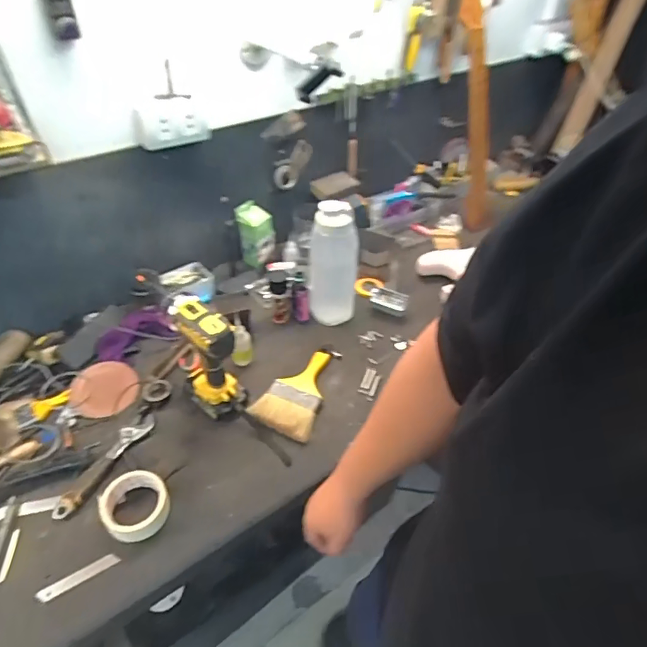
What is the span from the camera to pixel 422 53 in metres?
1.19

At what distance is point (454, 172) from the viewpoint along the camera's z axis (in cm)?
142.2

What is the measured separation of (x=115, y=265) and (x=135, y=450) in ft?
1.50

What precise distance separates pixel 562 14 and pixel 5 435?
1.80m

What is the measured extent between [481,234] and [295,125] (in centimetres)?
61.5

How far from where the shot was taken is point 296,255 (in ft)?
3.97

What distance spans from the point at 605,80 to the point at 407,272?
92.7 cm

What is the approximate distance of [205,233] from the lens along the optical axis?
1.07 metres

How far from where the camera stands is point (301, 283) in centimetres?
100.2

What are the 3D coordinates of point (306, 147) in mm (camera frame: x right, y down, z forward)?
(-40, -404, 1116)

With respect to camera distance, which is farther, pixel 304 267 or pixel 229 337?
pixel 304 267

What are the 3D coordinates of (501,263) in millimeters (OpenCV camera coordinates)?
(99, -33, 269)

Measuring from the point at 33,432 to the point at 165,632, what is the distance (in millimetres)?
458

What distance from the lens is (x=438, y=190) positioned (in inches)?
56.10

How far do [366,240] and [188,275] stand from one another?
0.42 m

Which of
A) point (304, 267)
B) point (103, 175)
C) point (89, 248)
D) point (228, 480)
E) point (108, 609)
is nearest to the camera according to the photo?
point (108, 609)

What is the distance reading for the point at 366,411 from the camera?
897 millimetres

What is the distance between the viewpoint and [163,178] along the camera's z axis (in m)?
0.99

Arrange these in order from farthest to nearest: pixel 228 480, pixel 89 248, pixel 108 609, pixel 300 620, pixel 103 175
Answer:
1. pixel 300 620
2. pixel 89 248
3. pixel 103 175
4. pixel 228 480
5. pixel 108 609

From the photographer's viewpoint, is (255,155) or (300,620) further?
(300,620)

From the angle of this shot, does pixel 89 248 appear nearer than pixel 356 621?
No

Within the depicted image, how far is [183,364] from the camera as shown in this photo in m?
0.97

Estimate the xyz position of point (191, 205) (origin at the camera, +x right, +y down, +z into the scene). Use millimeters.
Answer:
(-289, -259, 1062)
